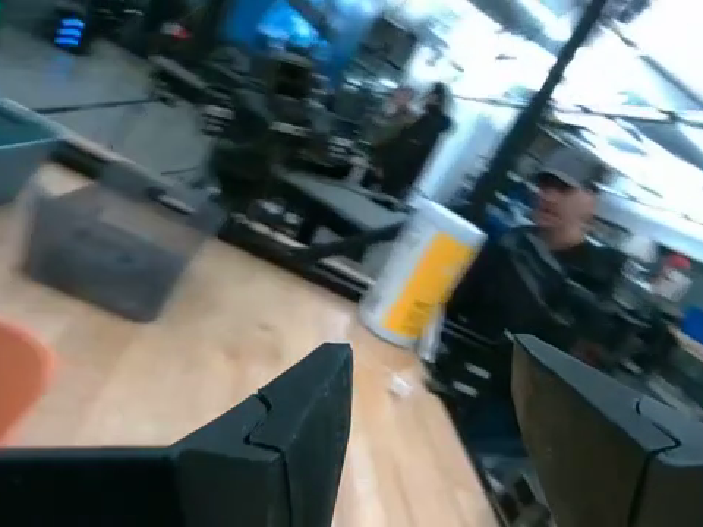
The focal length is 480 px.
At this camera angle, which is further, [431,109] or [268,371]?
[431,109]

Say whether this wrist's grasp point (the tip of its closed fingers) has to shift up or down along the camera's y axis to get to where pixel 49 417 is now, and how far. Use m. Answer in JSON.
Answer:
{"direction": "down", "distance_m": 0.079}

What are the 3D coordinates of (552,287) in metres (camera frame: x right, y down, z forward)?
(0.371, 0.045, 0.846)

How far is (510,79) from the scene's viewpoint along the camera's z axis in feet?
15.18

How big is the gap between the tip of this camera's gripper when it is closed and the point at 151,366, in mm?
359

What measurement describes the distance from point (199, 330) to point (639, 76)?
5.17 m

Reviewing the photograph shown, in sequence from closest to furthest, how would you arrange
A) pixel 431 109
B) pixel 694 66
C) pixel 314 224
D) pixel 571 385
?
pixel 571 385 < pixel 314 224 < pixel 431 109 < pixel 694 66

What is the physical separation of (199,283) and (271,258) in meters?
0.20

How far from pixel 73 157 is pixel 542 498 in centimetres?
73.8

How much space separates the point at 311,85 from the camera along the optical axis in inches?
23.11

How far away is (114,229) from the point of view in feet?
1.37

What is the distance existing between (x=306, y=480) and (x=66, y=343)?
0.38m

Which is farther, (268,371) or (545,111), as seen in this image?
(545,111)

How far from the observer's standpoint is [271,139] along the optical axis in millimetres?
578

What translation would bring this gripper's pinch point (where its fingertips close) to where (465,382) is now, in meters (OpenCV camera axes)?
(0.197, 0.206, 0.773)

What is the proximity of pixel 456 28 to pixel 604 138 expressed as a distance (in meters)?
1.87

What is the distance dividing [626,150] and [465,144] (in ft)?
5.61

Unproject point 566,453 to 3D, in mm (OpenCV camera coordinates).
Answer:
(36, 32, 76)

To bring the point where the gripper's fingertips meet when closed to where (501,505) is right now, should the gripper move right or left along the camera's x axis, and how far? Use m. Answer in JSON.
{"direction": "right", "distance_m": 0.129}

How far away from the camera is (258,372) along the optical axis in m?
0.48

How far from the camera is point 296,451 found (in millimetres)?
65

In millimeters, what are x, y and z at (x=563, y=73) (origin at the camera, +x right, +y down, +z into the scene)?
(333, -299, 723)

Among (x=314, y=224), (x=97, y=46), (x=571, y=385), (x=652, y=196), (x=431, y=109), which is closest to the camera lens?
(x=571, y=385)

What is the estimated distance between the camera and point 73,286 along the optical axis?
43.6 cm

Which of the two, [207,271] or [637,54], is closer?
[207,271]

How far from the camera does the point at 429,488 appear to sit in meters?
0.45

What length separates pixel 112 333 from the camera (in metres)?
0.42
